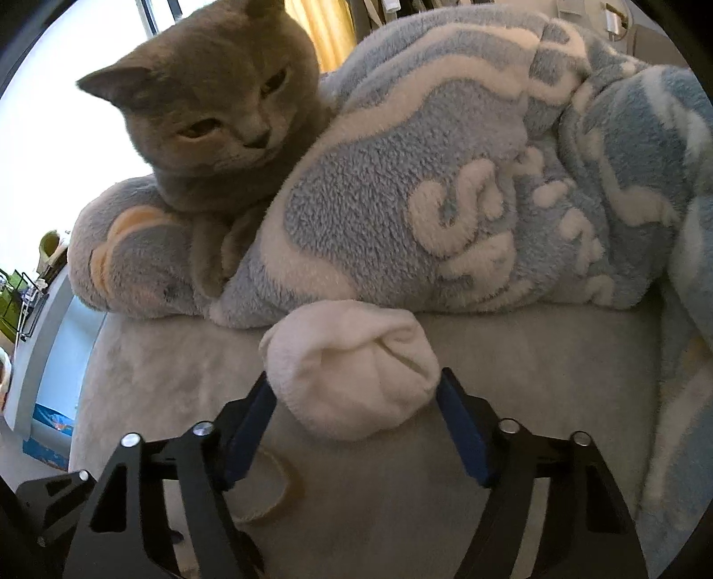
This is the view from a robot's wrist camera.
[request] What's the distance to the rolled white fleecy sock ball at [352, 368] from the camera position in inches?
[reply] 3.5 inches
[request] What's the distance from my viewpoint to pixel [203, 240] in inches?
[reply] 5.9 inches
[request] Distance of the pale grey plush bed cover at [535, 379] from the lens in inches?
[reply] 4.5 inches
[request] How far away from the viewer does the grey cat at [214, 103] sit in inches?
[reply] 3.1 inches
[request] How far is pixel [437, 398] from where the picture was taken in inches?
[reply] 4.1 inches
